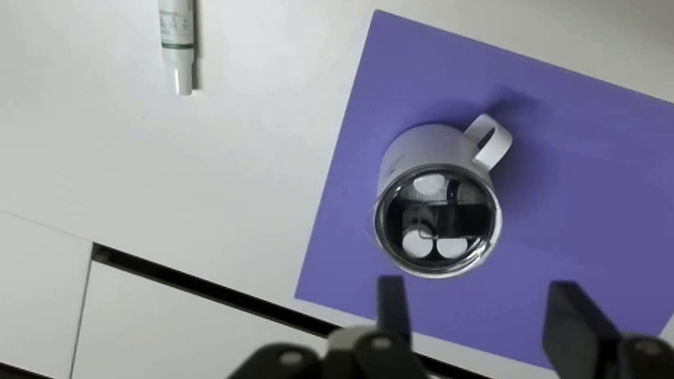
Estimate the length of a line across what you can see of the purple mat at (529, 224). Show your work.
True size ≈ 25.7 cm
Edge pixels: (489, 352), (577, 74)
Apparent size = √((577 - 489)² + (352 - 74)²) = 292 px
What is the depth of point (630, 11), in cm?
42.6
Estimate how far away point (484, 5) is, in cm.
43.0
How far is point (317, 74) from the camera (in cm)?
46.1
